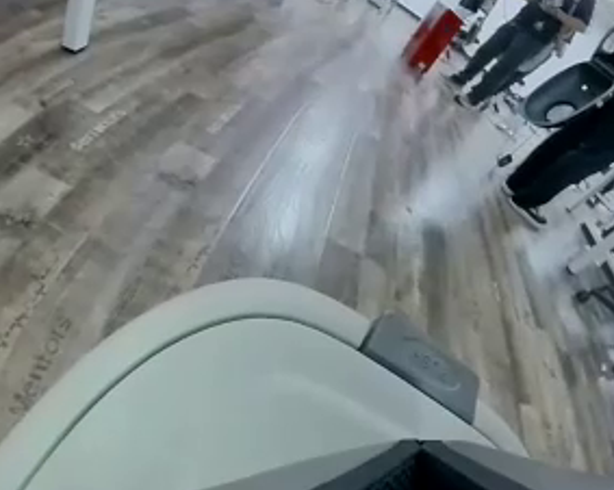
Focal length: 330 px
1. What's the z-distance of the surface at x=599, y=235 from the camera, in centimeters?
Close to 194.5 centimeters.
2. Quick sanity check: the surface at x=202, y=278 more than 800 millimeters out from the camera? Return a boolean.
false
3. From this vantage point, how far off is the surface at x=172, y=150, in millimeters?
The camera is 753 millimeters from the surface at x=172, y=150.
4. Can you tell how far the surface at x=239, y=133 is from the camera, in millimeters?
Roughly 894 millimeters from the viewpoint.
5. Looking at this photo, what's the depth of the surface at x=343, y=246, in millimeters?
Roughly 785 millimeters from the viewpoint.
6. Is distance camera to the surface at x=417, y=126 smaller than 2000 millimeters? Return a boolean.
true
